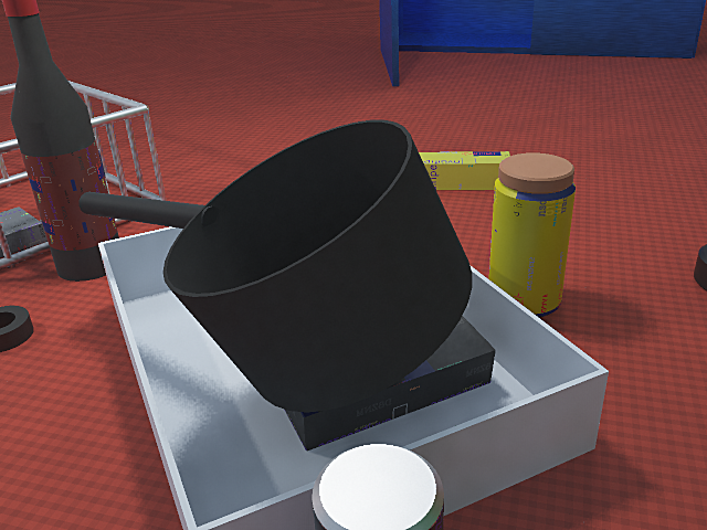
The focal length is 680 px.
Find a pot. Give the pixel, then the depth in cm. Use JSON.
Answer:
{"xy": [333, 295], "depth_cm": 40.8}

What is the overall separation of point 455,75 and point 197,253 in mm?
1116

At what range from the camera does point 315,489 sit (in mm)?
340

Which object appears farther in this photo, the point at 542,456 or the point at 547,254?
the point at 547,254

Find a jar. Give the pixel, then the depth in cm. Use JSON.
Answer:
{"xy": [531, 229], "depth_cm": 61.5}

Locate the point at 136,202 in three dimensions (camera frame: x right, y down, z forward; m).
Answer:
(-0.190, -0.055, 0.594)

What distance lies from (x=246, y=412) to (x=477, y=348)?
0.657 ft

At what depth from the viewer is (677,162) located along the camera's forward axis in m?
1.007

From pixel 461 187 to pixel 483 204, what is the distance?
0.056m

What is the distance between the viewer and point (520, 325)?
55.8cm

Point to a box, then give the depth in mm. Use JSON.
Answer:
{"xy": [16, 234], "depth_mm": 838}

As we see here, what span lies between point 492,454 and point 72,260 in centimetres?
52.7

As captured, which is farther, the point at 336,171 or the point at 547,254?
the point at 547,254

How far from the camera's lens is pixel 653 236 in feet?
2.648

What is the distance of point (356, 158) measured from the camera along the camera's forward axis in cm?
55.5

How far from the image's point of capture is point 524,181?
0.599m

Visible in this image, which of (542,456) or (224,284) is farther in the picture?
(224,284)

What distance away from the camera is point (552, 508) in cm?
46.8

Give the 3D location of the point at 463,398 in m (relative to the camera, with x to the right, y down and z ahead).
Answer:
(0.093, 0.112, 0.568)

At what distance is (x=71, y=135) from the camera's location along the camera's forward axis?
0.703 meters
